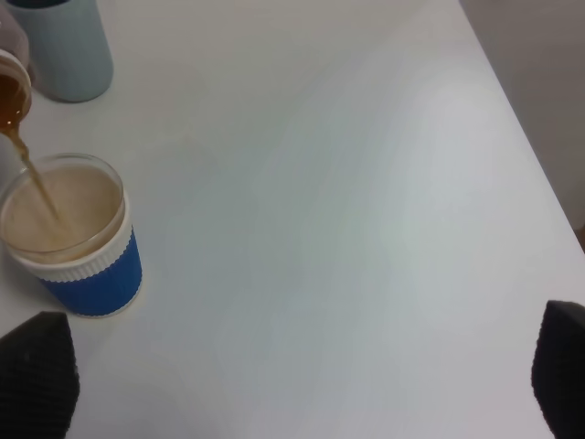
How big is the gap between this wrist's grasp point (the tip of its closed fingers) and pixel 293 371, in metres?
0.247

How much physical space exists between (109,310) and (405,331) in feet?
0.652

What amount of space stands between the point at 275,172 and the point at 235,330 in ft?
0.493

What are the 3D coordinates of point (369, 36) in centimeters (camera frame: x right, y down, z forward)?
(8.1, -19.9, 60.5)

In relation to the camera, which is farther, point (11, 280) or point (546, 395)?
point (11, 280)

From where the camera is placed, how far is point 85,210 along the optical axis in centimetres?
32.9

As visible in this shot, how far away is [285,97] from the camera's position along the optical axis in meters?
0.530

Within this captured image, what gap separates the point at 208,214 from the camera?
17.08 inches

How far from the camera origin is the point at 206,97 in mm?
520

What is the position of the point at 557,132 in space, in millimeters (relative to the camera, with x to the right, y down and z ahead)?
(405, -136, 868)

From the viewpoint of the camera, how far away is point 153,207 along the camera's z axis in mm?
435

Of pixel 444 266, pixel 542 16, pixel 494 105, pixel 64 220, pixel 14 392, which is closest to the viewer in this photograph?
pixel 14 392

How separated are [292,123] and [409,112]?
0.113m

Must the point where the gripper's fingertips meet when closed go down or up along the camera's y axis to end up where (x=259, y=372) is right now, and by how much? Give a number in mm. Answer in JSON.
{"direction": "down", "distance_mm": 67}

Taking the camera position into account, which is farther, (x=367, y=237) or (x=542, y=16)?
(x=542, y=16)

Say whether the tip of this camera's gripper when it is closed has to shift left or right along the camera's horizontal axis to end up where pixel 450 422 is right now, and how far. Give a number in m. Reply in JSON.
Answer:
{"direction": "right", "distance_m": 0.093}

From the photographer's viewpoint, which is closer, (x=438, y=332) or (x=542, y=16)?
(x=438, y=332)

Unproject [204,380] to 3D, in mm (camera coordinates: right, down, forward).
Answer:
(-57, 100, 351)

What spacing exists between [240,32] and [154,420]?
40.9 cm

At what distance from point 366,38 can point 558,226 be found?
283 millimetres

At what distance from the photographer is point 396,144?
0.501 metres

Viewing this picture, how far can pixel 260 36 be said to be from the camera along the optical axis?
589 mm

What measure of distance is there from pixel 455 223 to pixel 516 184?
77 mm

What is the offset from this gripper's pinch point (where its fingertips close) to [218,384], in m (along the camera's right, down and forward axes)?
(-0.050, 0.073, 0.229)

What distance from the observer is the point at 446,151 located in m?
0.500

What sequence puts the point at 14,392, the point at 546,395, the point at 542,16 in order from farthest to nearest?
the point at 542,16 → the point at 546,395 → the point at 14,392

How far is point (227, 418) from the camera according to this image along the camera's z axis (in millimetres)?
336
